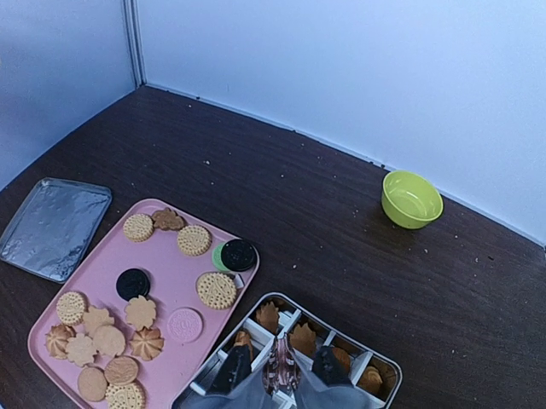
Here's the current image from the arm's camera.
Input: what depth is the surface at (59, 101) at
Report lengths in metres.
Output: 0.52m
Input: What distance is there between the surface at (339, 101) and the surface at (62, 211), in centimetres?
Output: 55cm
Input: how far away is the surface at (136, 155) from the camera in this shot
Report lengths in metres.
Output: 0.51m
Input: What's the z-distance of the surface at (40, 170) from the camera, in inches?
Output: 18in
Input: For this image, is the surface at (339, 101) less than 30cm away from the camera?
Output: no
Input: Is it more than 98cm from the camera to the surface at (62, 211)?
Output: no
